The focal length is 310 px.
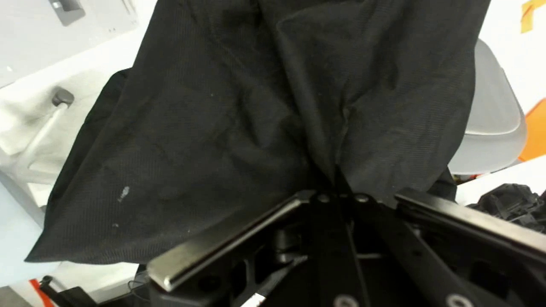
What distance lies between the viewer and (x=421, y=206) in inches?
4.65

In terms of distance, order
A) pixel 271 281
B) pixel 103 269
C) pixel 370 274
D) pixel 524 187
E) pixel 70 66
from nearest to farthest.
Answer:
1. pixel 370 274
2. pixel 271 281
3. pixel 524 187
4. pixel 70 66
5. pixel 103 269

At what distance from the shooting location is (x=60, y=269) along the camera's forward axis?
5.674ft

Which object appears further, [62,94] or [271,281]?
[62,94]

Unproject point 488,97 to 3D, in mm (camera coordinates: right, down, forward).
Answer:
(290, -76, 421)

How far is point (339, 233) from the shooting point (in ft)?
0.32

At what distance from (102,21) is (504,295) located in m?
0.98

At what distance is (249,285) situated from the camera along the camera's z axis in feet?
0.34

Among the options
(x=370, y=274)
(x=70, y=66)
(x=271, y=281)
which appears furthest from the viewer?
(x=70, y=66)

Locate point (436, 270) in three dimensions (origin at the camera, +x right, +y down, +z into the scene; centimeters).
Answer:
(4.1, 2.9, 7.9)

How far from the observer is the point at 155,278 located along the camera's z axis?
0.08 metres

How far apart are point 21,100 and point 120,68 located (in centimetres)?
39.7

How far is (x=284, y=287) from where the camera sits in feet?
0.28

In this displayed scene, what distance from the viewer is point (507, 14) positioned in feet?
3.86

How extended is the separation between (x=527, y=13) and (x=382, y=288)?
1533mm

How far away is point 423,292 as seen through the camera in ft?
0.24

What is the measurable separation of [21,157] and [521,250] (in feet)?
4.70

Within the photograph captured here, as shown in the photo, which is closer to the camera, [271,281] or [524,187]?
[271,281]

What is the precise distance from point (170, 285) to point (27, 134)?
59.56 inches

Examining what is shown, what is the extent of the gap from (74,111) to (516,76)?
1.79m

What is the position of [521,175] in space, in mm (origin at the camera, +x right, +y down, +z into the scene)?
(610, 52, 769)

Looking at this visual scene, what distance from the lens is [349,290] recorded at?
72 millimetres

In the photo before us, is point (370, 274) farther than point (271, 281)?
No
